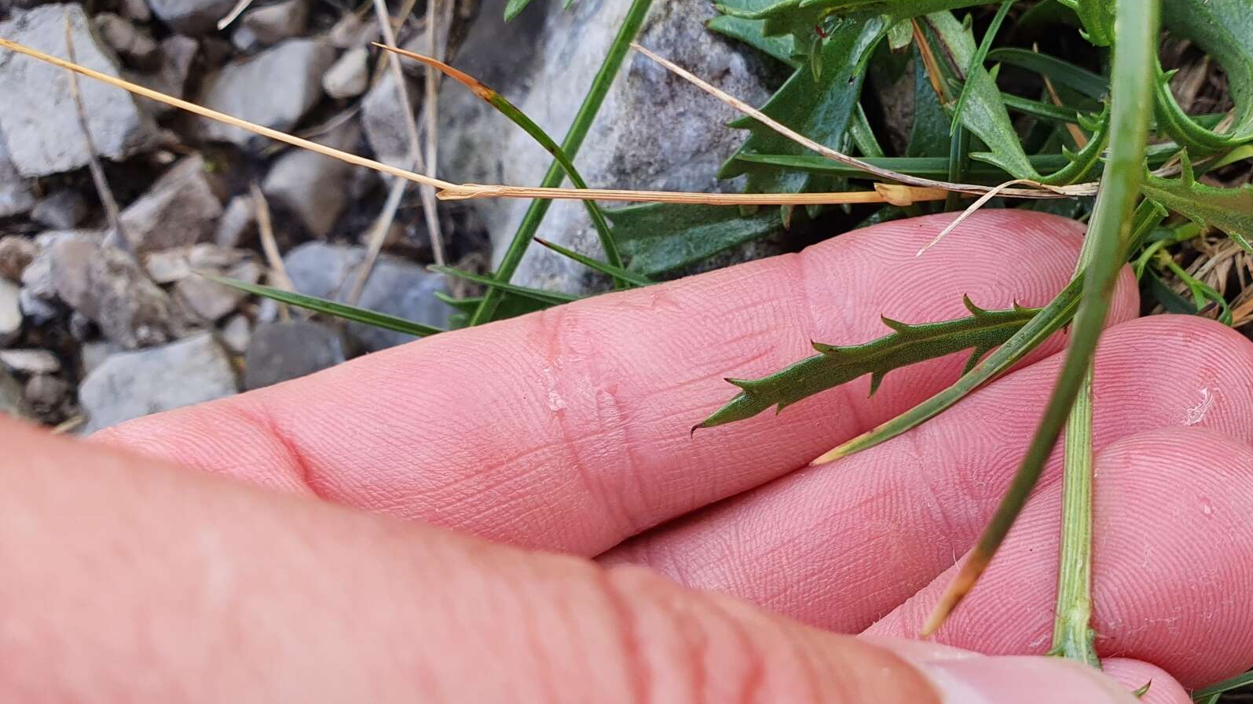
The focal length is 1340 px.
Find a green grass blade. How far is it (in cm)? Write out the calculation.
Pixel: (330, 308)
Opposite edges: (208, 277), (440, 332)
Span in pixels = √((440 - 208)² + (332 - 277)²) = 238 px
Real span ≈ 2.7 cm
Depth = focal length · real span / span in pixels = 1340 · 2.7 / 238 = 15.2 cm
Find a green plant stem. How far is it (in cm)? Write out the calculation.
Pixel: (1077, 533)
Opposite edges: (1074, 658), (1086, 372)
Span in pixels = √((1086 - 1074)² + (658 - 372)²) = 286 px
Real span ≈ 2.6 cm
Depth = focal length · real span / span in pixels = 1340 · 2.6 / 286 = 12.2 cm
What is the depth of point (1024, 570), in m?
0.126
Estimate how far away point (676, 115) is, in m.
0.159
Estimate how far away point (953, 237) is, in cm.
13.7
